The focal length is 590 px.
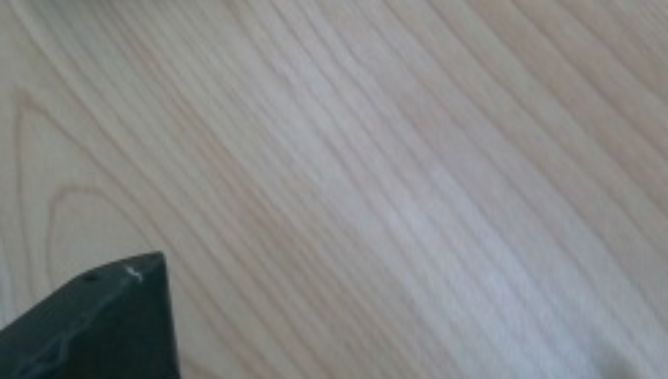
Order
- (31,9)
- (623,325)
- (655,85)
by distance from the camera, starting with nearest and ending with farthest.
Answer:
1. (623,325)
2. (655,85)
3. (31,9)

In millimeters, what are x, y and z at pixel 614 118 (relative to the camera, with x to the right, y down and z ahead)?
(70, -18, 142)

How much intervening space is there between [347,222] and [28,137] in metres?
0.08

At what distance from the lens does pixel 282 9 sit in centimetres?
16.7

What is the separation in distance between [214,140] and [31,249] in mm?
47

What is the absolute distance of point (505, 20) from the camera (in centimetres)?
15.9

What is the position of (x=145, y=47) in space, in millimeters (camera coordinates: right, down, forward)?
(-48, -36, 165)

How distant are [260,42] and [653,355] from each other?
0.401 ft

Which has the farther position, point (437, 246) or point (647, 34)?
point (647, 34)

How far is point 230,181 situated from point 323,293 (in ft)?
0.12

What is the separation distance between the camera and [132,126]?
0.15 metres

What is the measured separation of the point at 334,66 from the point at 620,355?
3.86 inches

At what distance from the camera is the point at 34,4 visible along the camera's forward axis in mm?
176

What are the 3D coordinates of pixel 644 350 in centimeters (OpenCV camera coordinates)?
(6.6, 3.4, 11.6)

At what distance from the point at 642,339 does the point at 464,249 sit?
0.04 metres

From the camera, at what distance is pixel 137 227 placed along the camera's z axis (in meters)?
0.14

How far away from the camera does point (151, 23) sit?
16.9 centimetres

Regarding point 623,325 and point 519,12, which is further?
point 519,12

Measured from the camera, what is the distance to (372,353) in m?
0.12

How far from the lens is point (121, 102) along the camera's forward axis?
158 mm

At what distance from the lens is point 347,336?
125mm

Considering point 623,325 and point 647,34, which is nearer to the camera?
point 623,325

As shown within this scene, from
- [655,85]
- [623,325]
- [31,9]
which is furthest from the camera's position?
[31,9]
